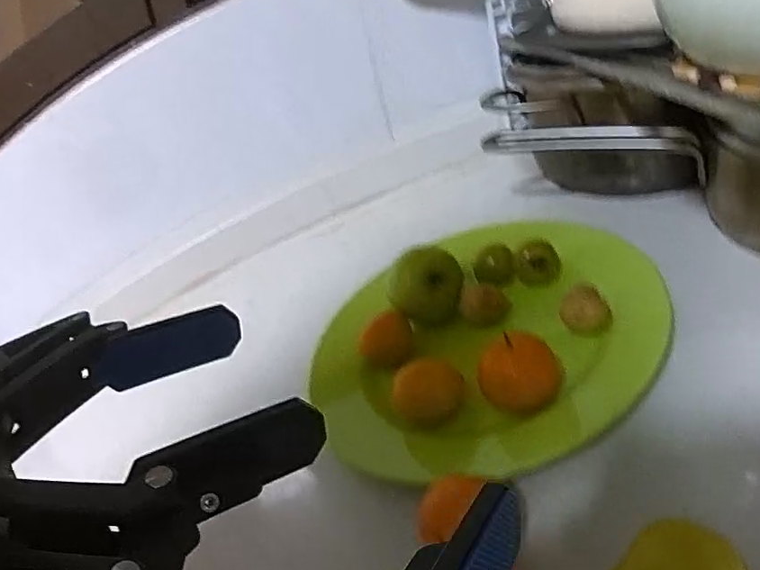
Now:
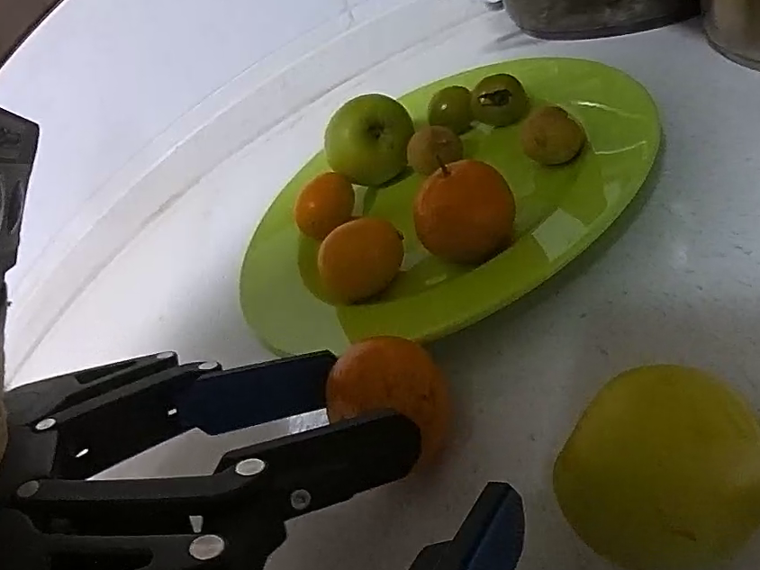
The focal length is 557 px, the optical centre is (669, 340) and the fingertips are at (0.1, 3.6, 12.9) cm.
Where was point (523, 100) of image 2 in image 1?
[558, 266]
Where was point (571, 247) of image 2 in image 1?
[602, 417]
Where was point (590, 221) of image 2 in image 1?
[615, 391]
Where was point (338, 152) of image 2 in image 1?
[400, 293]
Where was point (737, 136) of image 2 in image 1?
[731, 315]
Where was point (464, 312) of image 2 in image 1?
[519, 461]
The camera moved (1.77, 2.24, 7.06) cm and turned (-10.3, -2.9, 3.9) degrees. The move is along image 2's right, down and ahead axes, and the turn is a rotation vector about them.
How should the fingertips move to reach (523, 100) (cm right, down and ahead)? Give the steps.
Same point in image 1: (558, 266)
Lens distortion: too large to triangulate
Depth ≈ 27.2 cm
Right of the camera ≈ -7.8 cm
Down from the camera ≈ -12.9 cm
From the fingertips = (right, down, depth) - fingertips = (-7.8, -12.9, 27.2) - (0.1, 3.6, 12.9) = (-7.9, -16.5, 14.3) cm
Between the fingers? no
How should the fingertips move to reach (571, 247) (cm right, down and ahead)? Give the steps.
Same point in image 1: (602, 417)
Lens distortion: small
Corrected for the turn = (602, 417) rotated by (10.3, 2.9, -3.9) degrees = (633, 320)
Shift in y = 320 - 247 = 73 px
Pixels from centre = 320 - 340 = -20 px
Depth = (focal length × move down - pixels from centre × move ahead) / shift = (557 × 2.24 - (-20) × 7.06) / 73 = (1247.68 - (-141.2)) / 73 = 1388.88 / 73 = 19.0 cm
Right of the camera = (x - centre x) × depth / focal length = (571 - 669) × 19.0 / 557 = -3.3 cm
Down from the camera = (y - centre y) × depth / focal length = (247 - 340) × 19.0 / 557 = -3.2 cm
From the fingertips = (right, down, depth) - fingertips = (-3.3, -3.2, 19.0) - (0.1, 3.6, 12.9) = (-3.4, -6.8, 6.1) cm
Between the fingers? no
